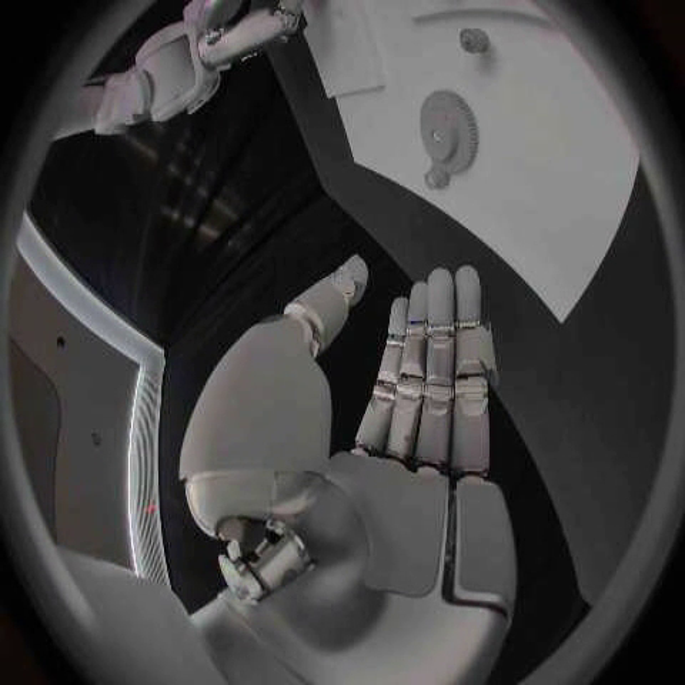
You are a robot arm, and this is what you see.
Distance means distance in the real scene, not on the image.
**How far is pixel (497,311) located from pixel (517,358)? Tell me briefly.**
Somewhere around 5.7 cm.

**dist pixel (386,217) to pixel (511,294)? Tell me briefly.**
Somewhere around 28.0 cm.

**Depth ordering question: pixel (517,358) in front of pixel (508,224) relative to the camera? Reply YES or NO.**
NO

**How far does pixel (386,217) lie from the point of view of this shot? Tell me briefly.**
Maybe 36.3 cm.

